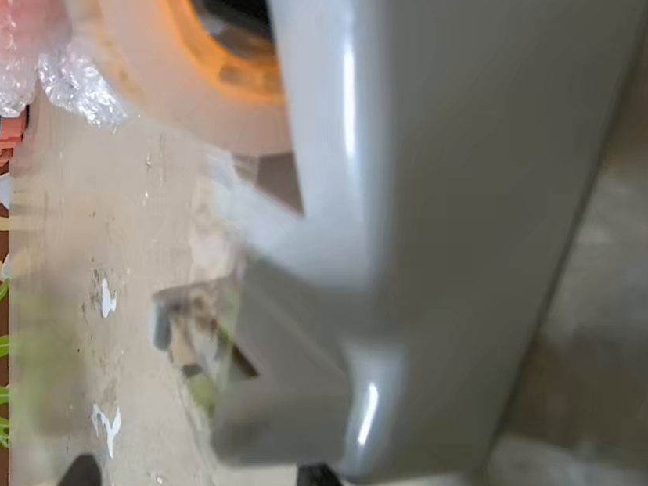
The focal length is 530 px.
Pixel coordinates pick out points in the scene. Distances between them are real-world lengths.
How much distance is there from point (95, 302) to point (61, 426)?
0.15m

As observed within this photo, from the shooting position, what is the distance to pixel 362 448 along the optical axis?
0.09 meters

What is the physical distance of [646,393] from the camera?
0.268 feet

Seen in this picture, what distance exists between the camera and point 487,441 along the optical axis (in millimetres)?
96

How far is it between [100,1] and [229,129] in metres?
0.02

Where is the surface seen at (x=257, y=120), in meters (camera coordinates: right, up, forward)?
(-0.009, 0.015, 0.069)

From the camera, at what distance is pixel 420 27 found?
60mm

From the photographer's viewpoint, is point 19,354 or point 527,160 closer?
point 527,160

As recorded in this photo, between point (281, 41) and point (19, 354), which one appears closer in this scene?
point (281, 41)

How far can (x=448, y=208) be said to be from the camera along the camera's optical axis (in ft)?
0.24

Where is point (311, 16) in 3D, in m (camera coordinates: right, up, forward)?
(-0.002, 0.024, 0.059)

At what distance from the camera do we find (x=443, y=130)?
67mm

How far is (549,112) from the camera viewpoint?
0.242ft

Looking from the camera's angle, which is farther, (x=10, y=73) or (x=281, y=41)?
(x=10, y=73)

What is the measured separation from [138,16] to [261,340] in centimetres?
5.2

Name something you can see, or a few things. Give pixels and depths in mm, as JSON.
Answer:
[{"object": "grey dispenser", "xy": [460, 82], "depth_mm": 65}]

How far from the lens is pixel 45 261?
452 mm

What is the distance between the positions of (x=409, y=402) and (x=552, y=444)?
23mm
